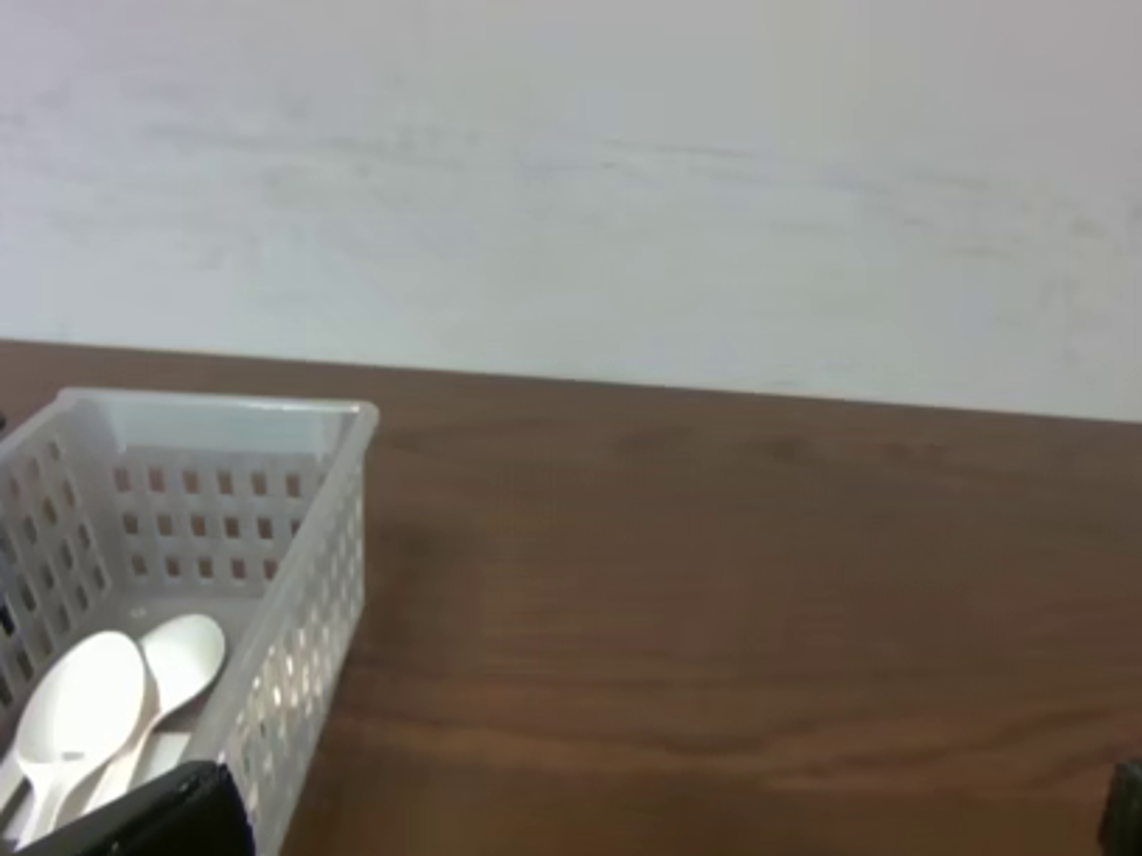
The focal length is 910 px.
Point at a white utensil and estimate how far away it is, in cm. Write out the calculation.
Pixel: (93, 691)
Opposite edges: (30, 702), (102, 765)
Span in the image = sqrt((102 - 30)^2 + (765 - 702)^2) = 96 px
Actual span: about 3.2 cm
Distance from the camera = focal length * actual span / span in the image = 910 * 3.2 / 96 = 30.3 cm
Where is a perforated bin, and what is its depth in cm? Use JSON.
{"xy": [155, 506], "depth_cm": 36.5}
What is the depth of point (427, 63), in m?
0.505
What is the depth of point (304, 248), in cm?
56.2
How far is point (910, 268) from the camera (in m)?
0.575
